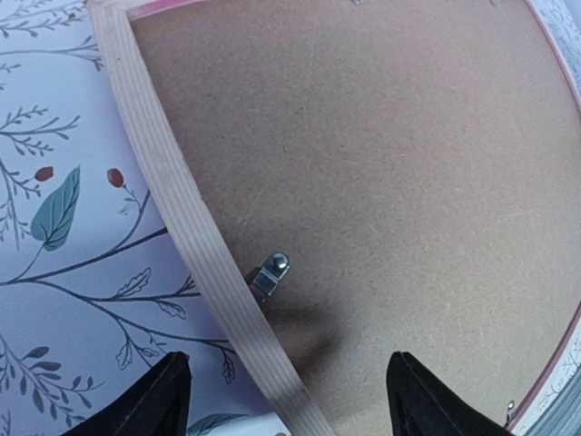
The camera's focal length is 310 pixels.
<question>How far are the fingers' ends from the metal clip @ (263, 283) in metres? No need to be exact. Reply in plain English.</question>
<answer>About 0.03 meters from the metal clip @ (263, 283).</answer>
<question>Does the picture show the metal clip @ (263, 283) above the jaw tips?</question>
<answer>Yes.</answer>
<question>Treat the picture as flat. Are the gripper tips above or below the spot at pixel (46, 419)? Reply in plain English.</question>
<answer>In the picture, the gripper tips are above the spot at pixel (46, 419).</answer>
